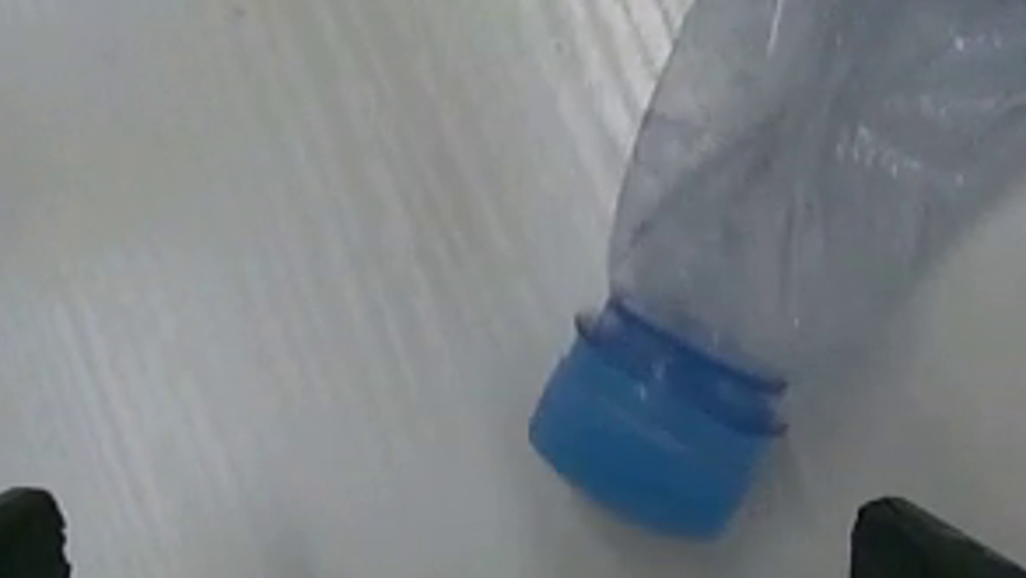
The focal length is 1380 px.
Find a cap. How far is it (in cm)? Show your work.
Location: (656, 432)
Opposite edges: (552, 378), (754, 475)
Size in the image = sqrt((754 - 552)**2 + (475 - 378)**2) = 224 px
Physical size ~ 3.1 cm
Depth = focal length * physical size / size in the image = 1380 * 3.1 / 224 = 19.1 cm
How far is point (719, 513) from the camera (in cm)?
19.3
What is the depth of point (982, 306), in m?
0.213
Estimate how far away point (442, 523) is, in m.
0.228
